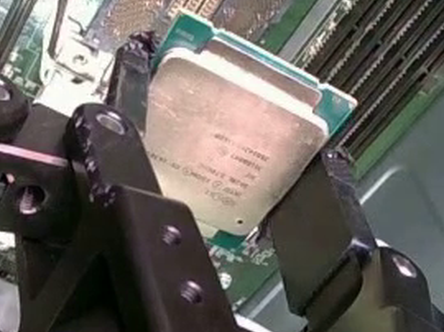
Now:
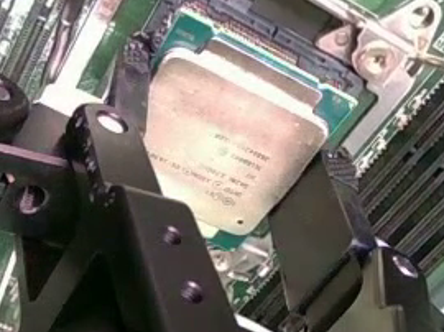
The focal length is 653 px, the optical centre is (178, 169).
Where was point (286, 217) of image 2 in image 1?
on the gripper
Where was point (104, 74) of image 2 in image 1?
out of view
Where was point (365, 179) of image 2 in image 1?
[320, 56]
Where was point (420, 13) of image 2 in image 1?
out of view
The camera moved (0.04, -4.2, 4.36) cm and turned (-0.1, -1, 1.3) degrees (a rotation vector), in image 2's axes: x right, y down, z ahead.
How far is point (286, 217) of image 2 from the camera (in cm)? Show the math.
In image 1: it moves with the camera, so can't triangulate
Depth by eye ≈ 15.2 cm
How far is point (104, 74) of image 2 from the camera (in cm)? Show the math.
In image 1: out of view, so can't triangulate
Depth by eye ≈ 15.5 cm
